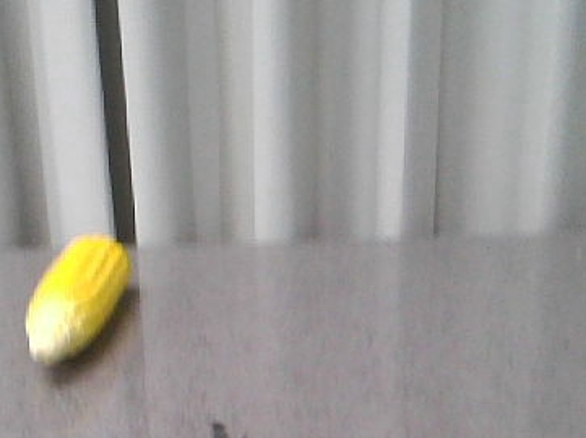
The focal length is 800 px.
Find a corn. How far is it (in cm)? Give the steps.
Location: (78, 294)
Opposite edges: (41, 279), (108, 319)
Span in the image = sqrt((108 - 41)^2 + (319 - 279)^2) = 78 px
Physical span: about 5.0 cm
Distance = focal length * physical span / span in the image = 800 * 5.0 / 78 = 51.3 cm
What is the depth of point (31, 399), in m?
0.444
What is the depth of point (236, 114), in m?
0.726
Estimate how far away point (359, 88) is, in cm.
71.1
